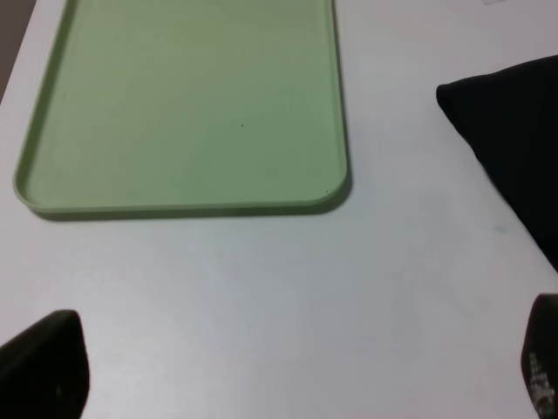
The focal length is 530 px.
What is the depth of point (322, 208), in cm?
41.0
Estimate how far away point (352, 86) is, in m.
0.47
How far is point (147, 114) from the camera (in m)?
0.47
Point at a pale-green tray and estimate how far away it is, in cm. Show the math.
Location: (340, 130)
Opposite edges: (33, 109), (343, 109)
Apparent size = 343 - 33 = 310 px
True size ≈ 26.8 cm
Distance = focal length × true size / apparent size = 530 × 26.8 / 310 = 45.8 cm
